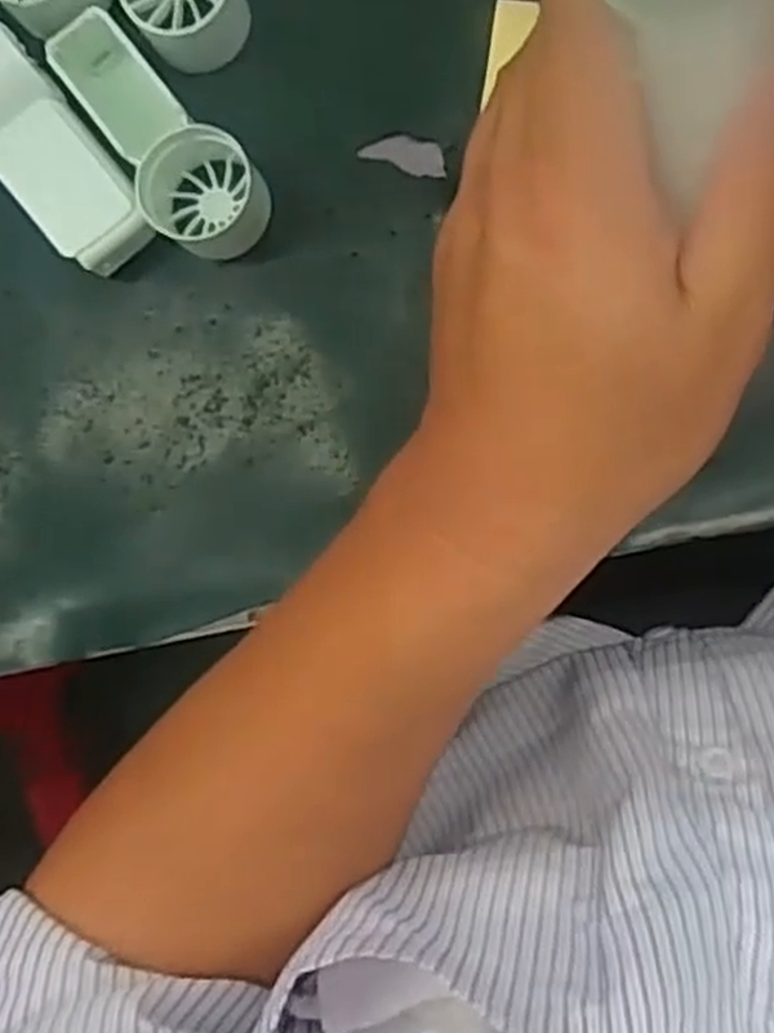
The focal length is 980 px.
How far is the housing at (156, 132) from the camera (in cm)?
35.3
